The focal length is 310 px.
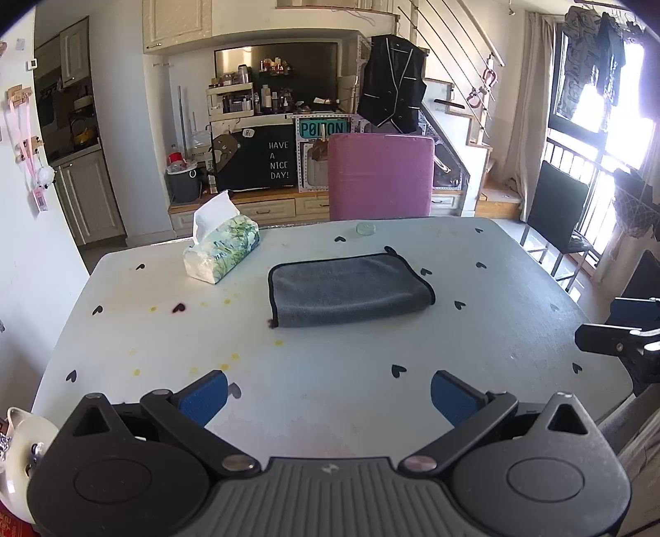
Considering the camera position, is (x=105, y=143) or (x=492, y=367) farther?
(x=105, y=143)

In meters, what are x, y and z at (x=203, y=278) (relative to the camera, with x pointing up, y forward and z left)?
(0.047, 0.607, 0.262)

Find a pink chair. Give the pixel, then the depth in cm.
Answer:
(382, 178), 193.7 cm

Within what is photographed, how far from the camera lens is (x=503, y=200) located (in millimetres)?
2449

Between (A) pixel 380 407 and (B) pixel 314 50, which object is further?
(B) pixel 314 50

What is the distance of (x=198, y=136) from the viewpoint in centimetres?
212.9

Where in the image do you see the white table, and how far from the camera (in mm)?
[371,364], 470 mm

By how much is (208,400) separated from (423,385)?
0.384 m

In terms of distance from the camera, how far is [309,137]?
190.4 centimetres

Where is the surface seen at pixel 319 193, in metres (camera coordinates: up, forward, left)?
(0.801, 2.198, 0.072)

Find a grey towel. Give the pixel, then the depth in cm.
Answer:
(347, 289), 58.6 cm

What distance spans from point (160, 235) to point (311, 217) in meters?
1.227

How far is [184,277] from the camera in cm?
62.9

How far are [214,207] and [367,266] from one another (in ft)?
1.176

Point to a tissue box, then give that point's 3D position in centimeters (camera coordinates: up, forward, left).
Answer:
(221, 254), at (9.3, 59.3, 21.8)

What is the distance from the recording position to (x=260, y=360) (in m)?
0.473

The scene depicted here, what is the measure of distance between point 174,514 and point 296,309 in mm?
482

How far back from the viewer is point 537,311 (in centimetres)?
55.9

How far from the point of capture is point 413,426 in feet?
1.277

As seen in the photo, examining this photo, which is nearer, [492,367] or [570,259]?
[492,367]

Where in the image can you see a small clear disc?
(365,228)

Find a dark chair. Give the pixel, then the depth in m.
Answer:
[557,223], 1.455 m

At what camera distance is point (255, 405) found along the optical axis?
41.2 centimetres
